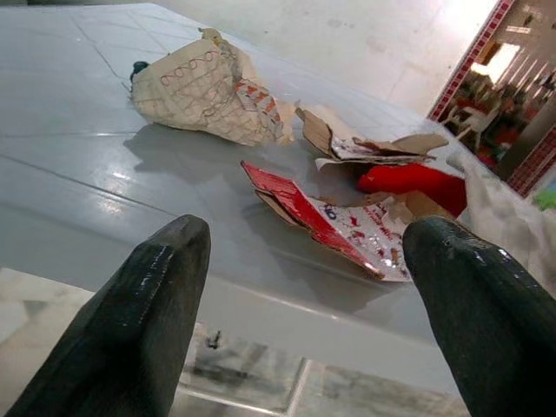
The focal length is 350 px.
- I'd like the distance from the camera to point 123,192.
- ~199 mm.
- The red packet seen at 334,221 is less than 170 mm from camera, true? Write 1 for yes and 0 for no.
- 0
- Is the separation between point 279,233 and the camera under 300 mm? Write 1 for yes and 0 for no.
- 1
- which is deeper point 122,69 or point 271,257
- Point 122,69.
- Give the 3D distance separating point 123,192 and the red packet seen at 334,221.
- ~133 mm.
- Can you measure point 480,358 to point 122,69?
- ~393 mm.
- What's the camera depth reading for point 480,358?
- ~68 mm.
